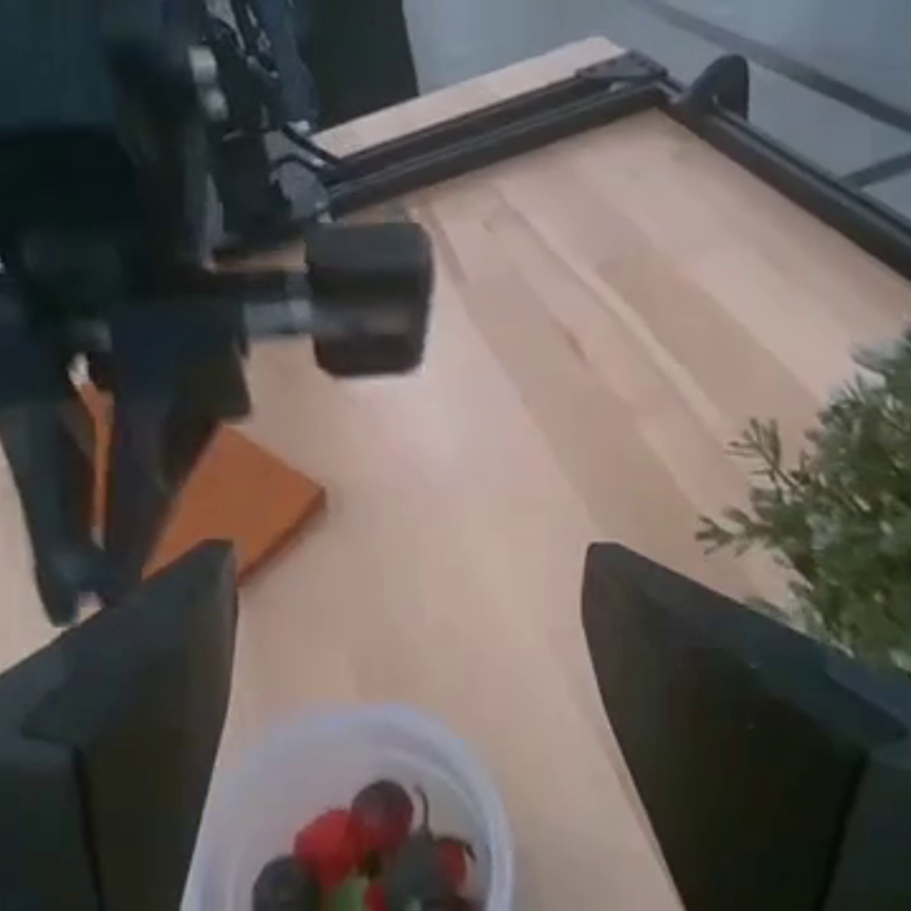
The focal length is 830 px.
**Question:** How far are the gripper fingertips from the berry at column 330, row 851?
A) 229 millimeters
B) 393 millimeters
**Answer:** A) 229 millimeters

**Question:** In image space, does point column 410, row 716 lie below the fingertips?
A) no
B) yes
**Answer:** B) yes

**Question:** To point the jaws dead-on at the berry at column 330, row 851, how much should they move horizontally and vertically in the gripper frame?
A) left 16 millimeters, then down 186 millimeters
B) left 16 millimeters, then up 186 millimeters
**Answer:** A) left 16 millimeters, then down 186 millimeters

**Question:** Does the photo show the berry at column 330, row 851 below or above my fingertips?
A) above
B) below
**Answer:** B) below

